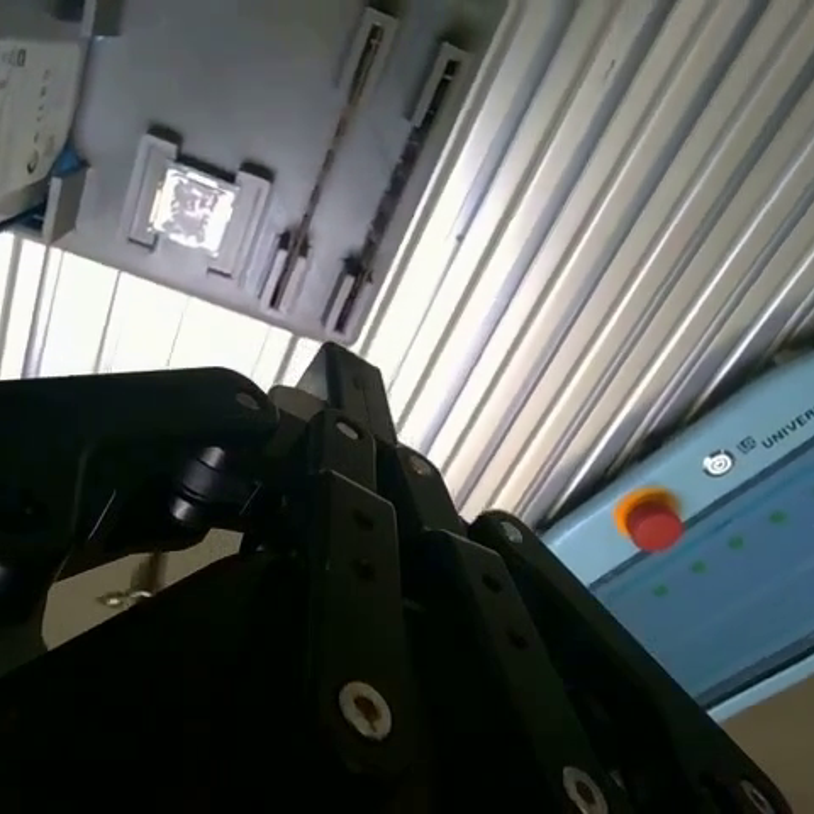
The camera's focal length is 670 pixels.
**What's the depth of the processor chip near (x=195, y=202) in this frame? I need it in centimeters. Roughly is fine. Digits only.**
33

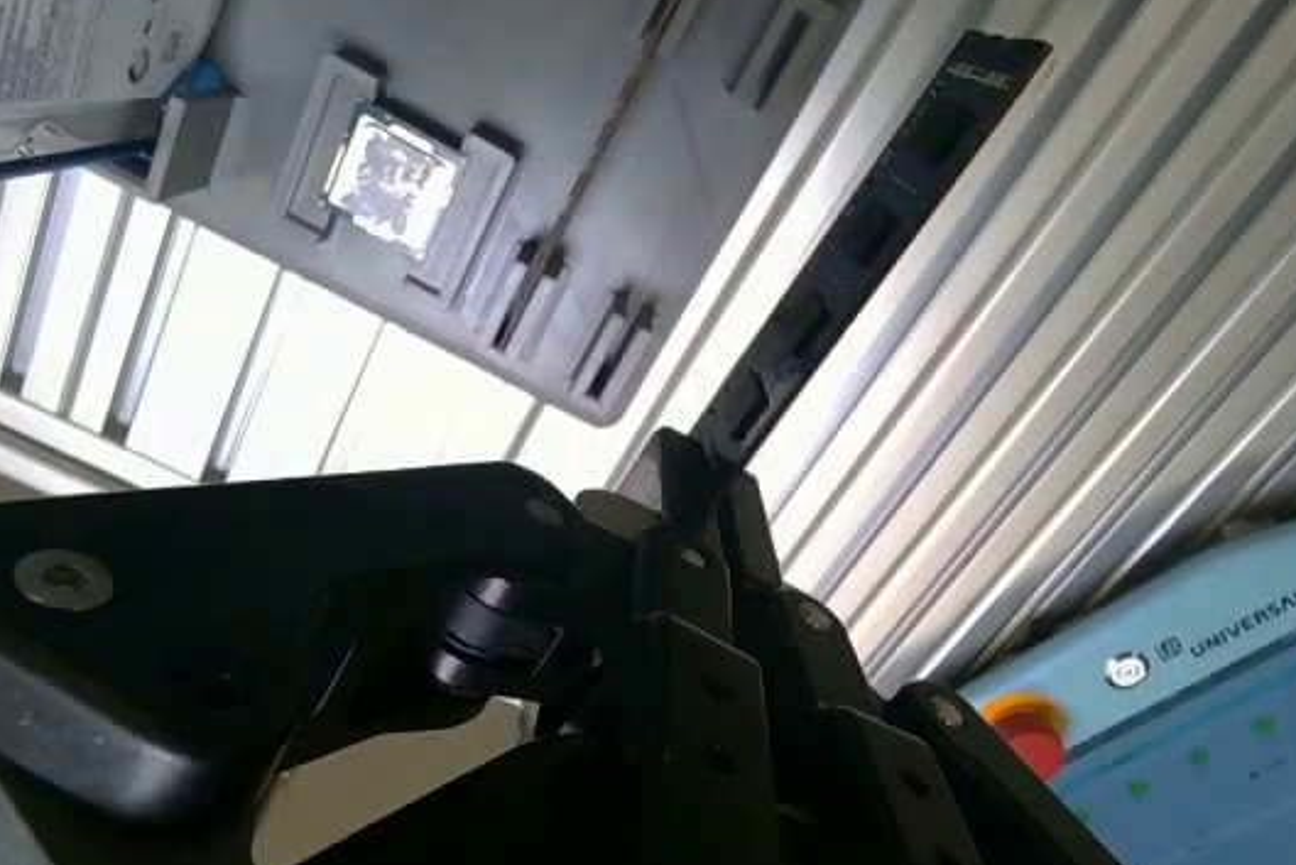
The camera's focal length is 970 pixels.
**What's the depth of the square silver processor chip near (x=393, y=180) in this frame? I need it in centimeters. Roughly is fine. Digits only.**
31

